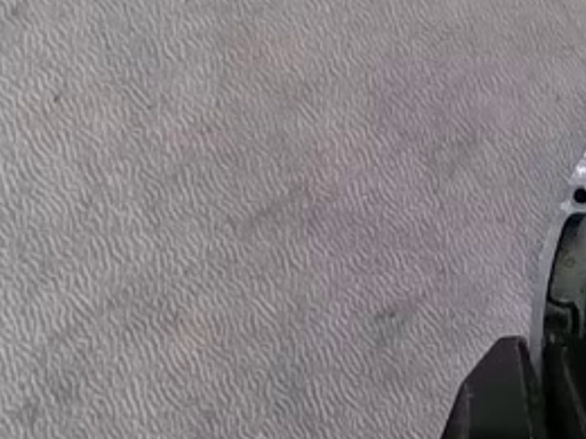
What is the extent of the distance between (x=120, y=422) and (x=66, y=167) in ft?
0.105

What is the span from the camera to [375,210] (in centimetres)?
12.1

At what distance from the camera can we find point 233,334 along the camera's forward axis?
11.5 centimetres

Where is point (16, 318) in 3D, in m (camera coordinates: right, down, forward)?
(-0.032, 0.012, 0.111)

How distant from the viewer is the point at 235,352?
11.5cm

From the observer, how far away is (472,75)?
12.2 cm

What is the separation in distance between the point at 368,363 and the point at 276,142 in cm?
3.1

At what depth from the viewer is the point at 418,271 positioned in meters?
0.121

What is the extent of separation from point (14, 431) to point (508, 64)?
3.12 inches

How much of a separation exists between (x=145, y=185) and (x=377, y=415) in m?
0.042

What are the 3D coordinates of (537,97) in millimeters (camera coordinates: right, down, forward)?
(35, -17, 123)

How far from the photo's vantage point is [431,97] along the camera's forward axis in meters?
0.121

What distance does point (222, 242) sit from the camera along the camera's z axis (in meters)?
0.117

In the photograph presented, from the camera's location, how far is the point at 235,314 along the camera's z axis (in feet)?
0.380

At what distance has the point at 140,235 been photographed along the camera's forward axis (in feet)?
0.380

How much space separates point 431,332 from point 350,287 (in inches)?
0.50

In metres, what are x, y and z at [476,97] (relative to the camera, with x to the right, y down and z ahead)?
(0.026, -0.017, 0.122)
